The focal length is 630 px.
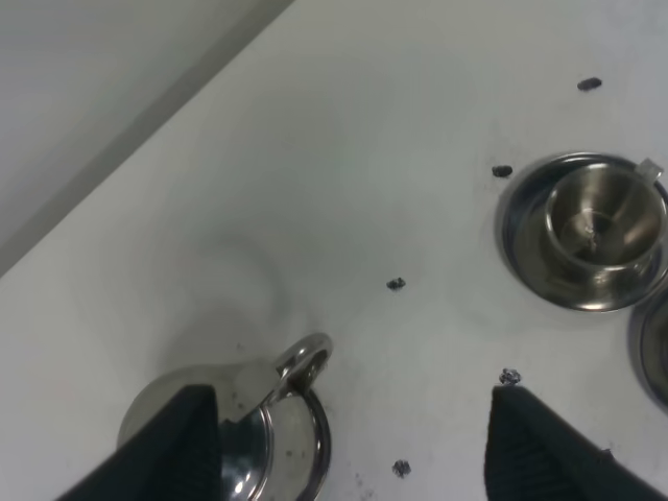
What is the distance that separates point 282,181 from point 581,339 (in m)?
0.206

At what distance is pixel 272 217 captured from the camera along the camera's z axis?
410mm

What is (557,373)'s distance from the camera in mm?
351

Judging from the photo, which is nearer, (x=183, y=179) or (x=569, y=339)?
(x=569, y=339)

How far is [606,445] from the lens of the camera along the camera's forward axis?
33.7 cm

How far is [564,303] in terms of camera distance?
0.356m

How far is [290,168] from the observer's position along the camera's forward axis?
1.368 feet

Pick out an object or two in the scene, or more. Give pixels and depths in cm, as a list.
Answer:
- loop handle (304, 365): 33.1 cm

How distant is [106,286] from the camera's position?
1.378 ft

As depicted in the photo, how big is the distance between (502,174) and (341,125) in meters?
0.109

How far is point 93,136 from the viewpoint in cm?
45.9

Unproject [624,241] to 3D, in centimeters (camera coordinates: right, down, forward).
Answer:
(15.6, -0.7, 34.9)

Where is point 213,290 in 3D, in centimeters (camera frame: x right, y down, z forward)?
(-8.1, 2.3, 40.5)

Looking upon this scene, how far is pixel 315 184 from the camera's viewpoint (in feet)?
1.347

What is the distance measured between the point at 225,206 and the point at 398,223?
11.6 cm

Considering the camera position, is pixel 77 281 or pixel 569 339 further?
pixel 77 281

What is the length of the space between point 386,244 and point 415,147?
6.7cm

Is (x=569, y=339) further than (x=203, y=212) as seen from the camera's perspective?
No
